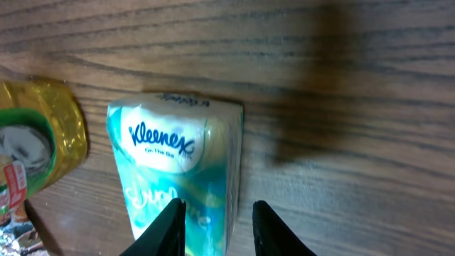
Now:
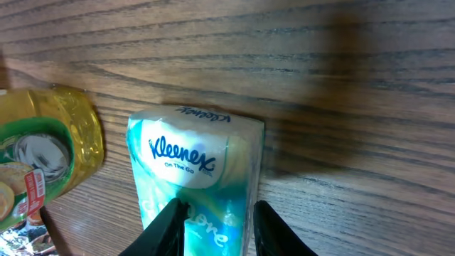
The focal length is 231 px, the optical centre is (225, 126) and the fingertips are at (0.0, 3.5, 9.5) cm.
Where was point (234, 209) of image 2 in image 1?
[215, 191]
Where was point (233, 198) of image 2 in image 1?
[214, 179]
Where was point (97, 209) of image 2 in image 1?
[84, 202]
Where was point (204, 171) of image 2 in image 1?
[184, 154]
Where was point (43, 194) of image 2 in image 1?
[24, 186]
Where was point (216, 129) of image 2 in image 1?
[194, 113]
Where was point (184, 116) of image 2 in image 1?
[163, 102]
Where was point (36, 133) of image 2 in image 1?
[14, 124]
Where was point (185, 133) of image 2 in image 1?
[164, 118]
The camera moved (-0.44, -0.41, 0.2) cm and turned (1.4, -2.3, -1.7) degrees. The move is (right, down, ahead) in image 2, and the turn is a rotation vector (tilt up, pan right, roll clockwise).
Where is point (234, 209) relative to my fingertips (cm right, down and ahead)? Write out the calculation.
In image 1: (215, 191)
Lens distortion: small
With the camera's turn undone = (215, 191) rotated by (-1.4, 2.3, 1.7) degrees = (222, 197)
Parallax in x = 222 - 234 = -12 px
Pixels from centre = 222 - 225 = -3 px
Depth = (focal length * move right - pixels from centre * move ahead) / parallax = (231 * (-0.44) - (-3) * 0.2) / (-12) = (-101.64 - (-0.6)) / (-12) = -101.04 / (-12) = 8.4 cm
Right of the camera = (x - centre x) * depth / focal length = (234 - 225) * 8.4 / 231 = 0.3 cm
Down from the camera = (y - centre y) * depth / focal length = (209 - 126) * 8.4 / 231 = 3.0 cm
From the fingertips = (right, down, depth) - fingertips = (0.3, 3.0, 8.4) - (0.0, 3.5, 9.5) = (0.3, -0.5, -1.1) cm
Between the fingers? yes
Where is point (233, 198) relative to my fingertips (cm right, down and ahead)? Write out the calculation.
In image 1: (214, 179)
Lens distortion: small
With the camera's turn undone = (214, 179) rotated by (-1.4, 2.3, 1.7) degrees = (222, 185)
Parallax in y = 185 - 198 = -13 px
Pixels from centre = 185 - 126 = 59 px
Depth = (focal length * move down - pixels from centre * move ahead) / parallax = (231 * (-0.41) - 59 * 0.2) / (-13) = (-94.71 - 11.8) / (-13) = -106.51 / (-13) = 8.2 cm
Right of the camera = (x - centre x) * depth / focal length = (233 - 225) * 8.2 / 231 = 0.3 cm
Down from the camera = (y - centre y) * depth / focal length = (198 - 126) * 8.2 / 231 = 2.6 cm
From the fingertips = (right, down, depth) - fingertips = (0.3, 2.6, 8.2) - (0.0, 3.5, 9.5) = (0.3, -0.9, -1.3) cm
Between the fingers? maybe
